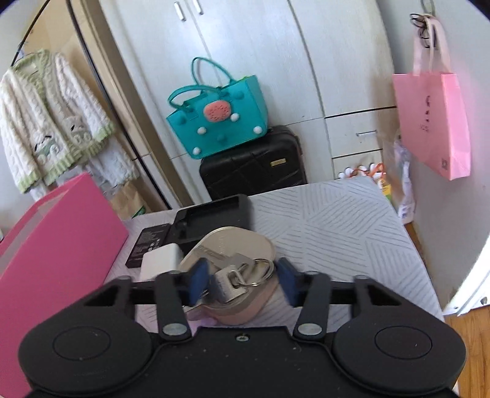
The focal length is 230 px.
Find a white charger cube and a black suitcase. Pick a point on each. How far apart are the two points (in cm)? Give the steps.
White charger cube: at (164, 259), depth ≈ 20.4 cm
Black suitcase: at (268, 163), depth ≈ 74.8 cm
Offset in the image plane ≈ 26.3 cm
Depth offset = 74.8 − 20.4 = 54.4 cm
Straight-line distance = √(offset in the image plane² + depth offset²) = √(26.3² + 54.4²) = 60.4 cm
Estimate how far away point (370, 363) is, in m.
0.039
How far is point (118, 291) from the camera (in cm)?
7.8
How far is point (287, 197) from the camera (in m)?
0.247
